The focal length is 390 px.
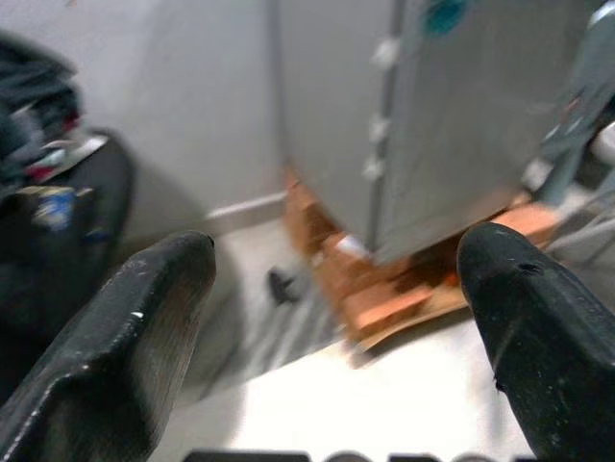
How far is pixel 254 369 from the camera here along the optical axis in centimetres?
87.1

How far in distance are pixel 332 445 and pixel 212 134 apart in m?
0.75

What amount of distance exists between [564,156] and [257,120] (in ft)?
2.96

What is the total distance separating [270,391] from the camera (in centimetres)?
83.7

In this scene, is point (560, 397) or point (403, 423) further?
point (403, 423)

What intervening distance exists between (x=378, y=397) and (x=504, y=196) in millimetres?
539

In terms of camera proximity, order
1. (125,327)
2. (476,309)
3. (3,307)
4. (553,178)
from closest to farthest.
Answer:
1. (125,327)
2. (476,309)
3. (3,307)
4. (553,178)

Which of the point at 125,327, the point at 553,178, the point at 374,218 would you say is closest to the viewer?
the point at 125,327

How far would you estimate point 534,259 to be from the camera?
76mm

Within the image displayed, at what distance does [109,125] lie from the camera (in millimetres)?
869

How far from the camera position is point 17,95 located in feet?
1.90

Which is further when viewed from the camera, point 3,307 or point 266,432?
point 266,432

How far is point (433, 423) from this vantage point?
0.79m

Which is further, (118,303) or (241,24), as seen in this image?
(241,24)

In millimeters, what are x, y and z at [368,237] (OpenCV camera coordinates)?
(117, 12, 802)

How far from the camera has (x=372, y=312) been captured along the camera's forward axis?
89.8 cm

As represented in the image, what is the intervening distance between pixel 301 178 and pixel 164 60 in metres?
0.41

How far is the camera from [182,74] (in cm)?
87.2

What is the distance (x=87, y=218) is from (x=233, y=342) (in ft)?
1.56

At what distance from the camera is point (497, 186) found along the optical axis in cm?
87.7

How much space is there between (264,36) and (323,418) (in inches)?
33.25

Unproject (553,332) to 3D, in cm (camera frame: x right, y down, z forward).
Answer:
(4.0, 1.7, 6.5)

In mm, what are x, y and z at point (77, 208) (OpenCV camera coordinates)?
(-325, -32, 542)
